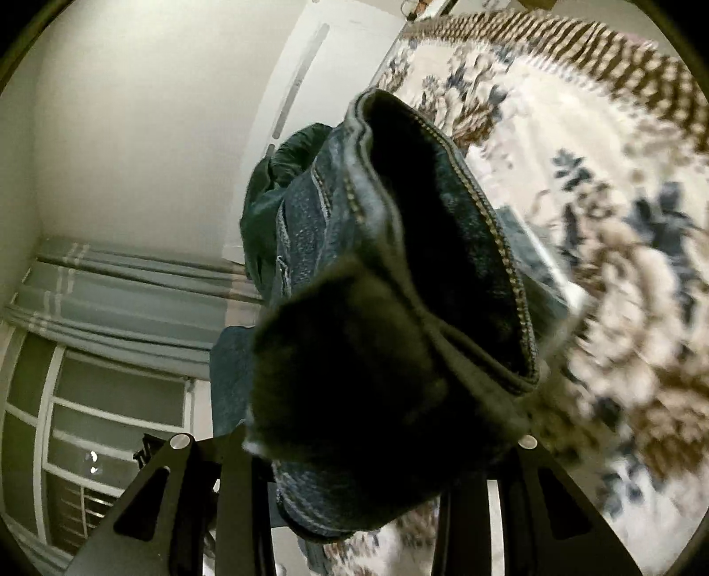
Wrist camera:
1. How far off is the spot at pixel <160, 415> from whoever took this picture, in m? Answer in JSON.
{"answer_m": 1.301}
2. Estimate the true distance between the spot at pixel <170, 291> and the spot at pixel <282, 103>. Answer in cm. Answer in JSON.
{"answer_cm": 128.5}
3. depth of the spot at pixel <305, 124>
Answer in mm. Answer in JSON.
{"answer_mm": 1176}
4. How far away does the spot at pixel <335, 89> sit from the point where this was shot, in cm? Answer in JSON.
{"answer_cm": 104.4}
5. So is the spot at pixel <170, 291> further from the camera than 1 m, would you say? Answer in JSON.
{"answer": true}
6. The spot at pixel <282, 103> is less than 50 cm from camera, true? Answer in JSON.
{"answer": false}
